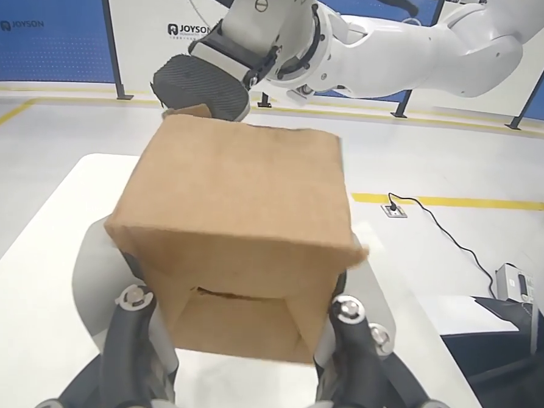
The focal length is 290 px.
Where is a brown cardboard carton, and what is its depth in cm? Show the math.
Position in the image: (233, 218)
Endpoints: (114, 211), (359, 261)
Apparent size = sqrt((359 - 114)^2 + (261 - 211)^2) = 250 px
True size: about 7.6 cm
Depth = focal length * true size / apparent size = 290 * 7.6 / 250 = 8.8 cm
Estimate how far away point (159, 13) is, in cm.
244.3
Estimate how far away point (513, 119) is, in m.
3.237
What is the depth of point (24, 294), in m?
0.356
